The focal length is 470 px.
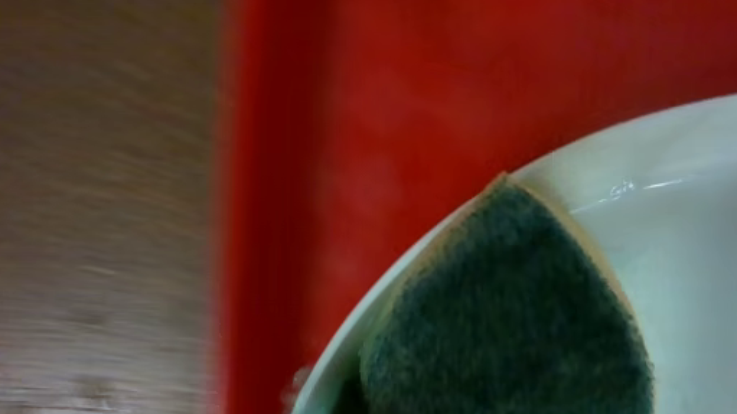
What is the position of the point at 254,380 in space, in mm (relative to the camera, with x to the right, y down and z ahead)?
(-27, 41, 111)

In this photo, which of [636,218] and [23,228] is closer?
[636,218]

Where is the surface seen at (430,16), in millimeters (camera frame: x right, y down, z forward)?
(13, -41, 102)

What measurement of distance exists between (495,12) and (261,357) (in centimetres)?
9.4

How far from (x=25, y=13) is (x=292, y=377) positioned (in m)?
0.109

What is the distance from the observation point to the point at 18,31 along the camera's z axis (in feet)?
0.392

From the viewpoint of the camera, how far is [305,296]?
108 mm

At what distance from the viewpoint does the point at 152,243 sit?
0.116 m

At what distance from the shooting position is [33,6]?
0.119 metres

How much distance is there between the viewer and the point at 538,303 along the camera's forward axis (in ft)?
0.303

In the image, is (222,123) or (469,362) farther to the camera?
(222,123)

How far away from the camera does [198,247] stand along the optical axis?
0.373 ft

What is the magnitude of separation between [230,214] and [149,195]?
2.2cm

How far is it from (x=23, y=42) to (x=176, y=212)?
0.057 m

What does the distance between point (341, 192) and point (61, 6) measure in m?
0.082

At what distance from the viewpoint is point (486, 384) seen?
90mm

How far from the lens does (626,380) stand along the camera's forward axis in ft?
0.310

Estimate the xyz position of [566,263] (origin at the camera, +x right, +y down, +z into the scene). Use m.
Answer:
(0.040, 0.011, 0.093)

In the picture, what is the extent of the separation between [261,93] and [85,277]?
0.064 m

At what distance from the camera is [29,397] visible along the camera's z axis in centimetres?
12.1

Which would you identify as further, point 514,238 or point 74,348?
point 74,348
